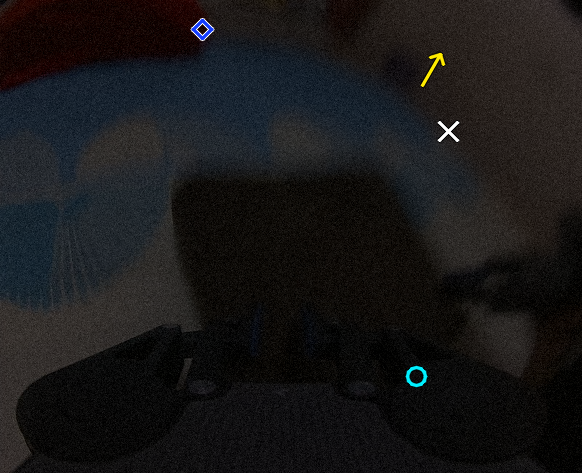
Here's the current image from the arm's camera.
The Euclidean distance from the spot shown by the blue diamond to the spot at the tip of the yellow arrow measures 125.1 cm.
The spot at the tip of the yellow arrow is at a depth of 100.5 cm.
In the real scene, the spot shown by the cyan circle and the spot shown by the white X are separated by 149.8 cm, point to point.
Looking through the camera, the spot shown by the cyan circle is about 6.0 cm away.
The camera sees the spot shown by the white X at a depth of 114.8 cm.
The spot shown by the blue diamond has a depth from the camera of 50.4 cm.
